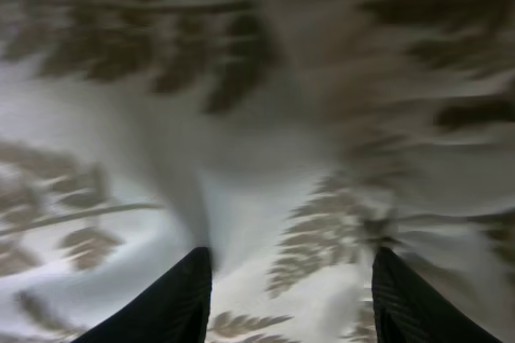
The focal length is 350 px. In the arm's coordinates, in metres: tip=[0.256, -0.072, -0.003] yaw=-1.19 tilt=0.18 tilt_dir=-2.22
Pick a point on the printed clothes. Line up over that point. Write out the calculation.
Printed clothes: at (273, 170)
Spot straight below the gripper: (288, 256)
Gap right in the picture ≈ -0.004 m
Gap up in the picture ≈ 0.028 m
Picture right, in the arm's axes = (cos(yaw), sin(yaw)) = (cos(-1.19), sin(-1.19)) = (0.372, -0.928)
Picture up, in the arm's axes = (-sin(yaw), cos(yaw)) = (0.928, 0.372)
Move = gap right * picture right + gap up * picture up = -0.004 * (0.372, -0.928) + 0.028 * (0.928, 0.372) = (0.024, 0.014) m
New position = tip + move = (0.256, -0.072) + (0.024, 0.014) = (0.280, -0.058) m
Distance to move = sqrt(0.024^2 + 0.014^2) = 0.028 m
Lined up before the move (within 0.02 m)? 0.028 >= 0.02, so no
